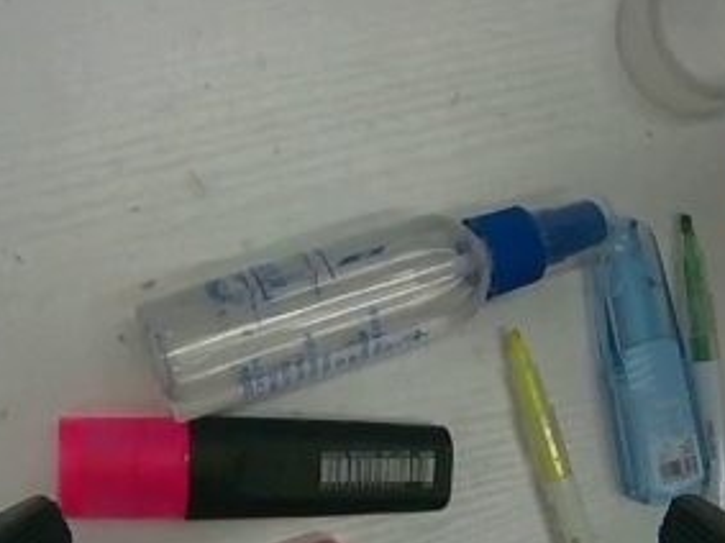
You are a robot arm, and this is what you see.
Comparing the pink-ended highlighter at (257, 467) and the green pen at (698, 352), the more distant object is the green pen.
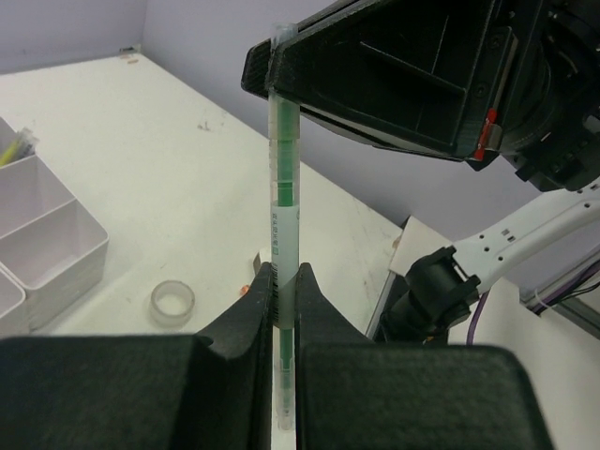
Comparing the point at (225, 172) and the thin green pen at (284, 187), the more distant object is the point at (225, 172).
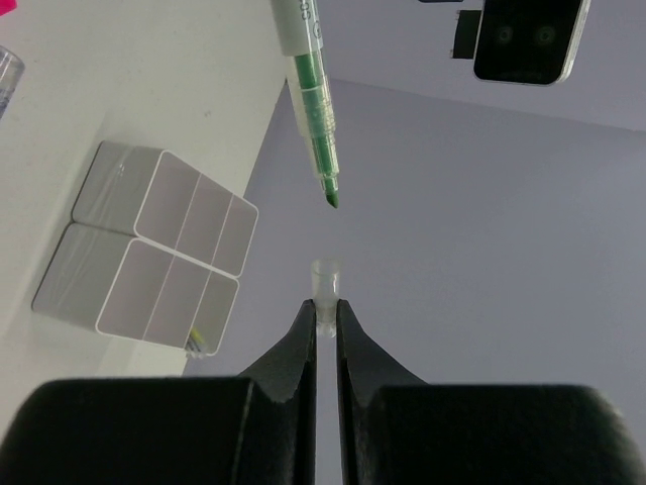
Comparing the point at (586, 221) and the point at (31, 253), the more distant object is the point at (586, 221).
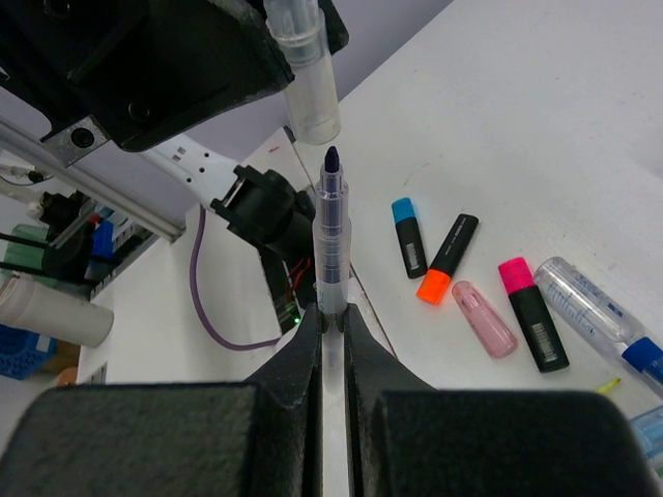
Comparing the orange-ended highlighter at (448, 259) and the pink-ended highlighter at (530, 312), the more distant object is the orange-ended highlighter.
